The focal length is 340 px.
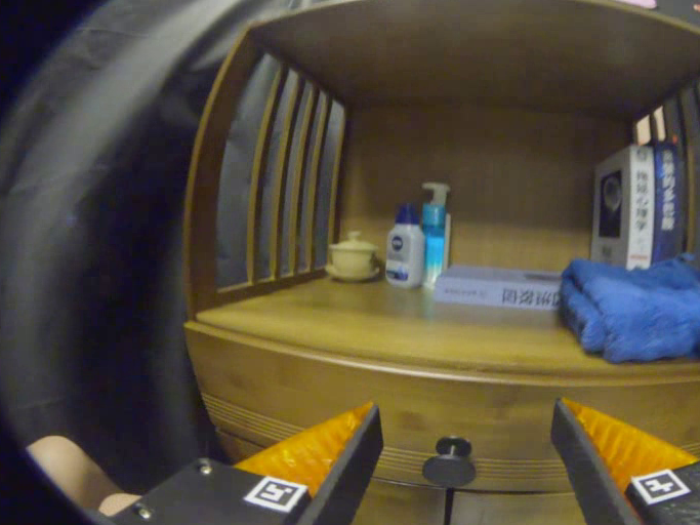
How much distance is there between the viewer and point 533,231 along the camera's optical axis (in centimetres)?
50.8

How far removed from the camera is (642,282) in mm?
204

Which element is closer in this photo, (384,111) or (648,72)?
(648,72)

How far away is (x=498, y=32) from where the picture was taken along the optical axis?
0.280 m

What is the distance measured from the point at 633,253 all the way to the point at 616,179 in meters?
0.139

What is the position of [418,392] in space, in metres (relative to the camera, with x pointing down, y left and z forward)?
(0.104, -0.043, 0.216)

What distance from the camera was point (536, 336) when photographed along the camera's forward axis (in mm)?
253

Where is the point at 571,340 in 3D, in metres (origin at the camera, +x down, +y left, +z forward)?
(0.077, -0.182, 0.230)

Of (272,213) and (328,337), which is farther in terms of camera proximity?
(272,213)

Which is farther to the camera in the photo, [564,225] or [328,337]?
[564,225]

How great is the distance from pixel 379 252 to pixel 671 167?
0.497 metres

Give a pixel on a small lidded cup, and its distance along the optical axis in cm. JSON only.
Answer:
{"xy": [354, 256], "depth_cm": 52.5}

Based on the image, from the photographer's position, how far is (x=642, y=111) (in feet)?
1.141

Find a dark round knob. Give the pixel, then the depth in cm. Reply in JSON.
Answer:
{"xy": [449, 461], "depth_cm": 16.5}

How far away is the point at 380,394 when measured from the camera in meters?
0.229

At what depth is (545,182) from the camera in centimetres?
49.4

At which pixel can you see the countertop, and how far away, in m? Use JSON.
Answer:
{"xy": [409, 325], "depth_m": 0.308}

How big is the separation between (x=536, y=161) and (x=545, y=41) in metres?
0.276

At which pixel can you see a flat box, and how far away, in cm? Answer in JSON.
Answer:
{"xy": [502, 288], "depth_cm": 37.4}

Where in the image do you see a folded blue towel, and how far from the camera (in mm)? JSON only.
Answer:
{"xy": [659, 310], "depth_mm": 157}

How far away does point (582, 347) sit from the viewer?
20.1cm

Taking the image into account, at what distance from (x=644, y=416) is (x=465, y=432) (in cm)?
13.9
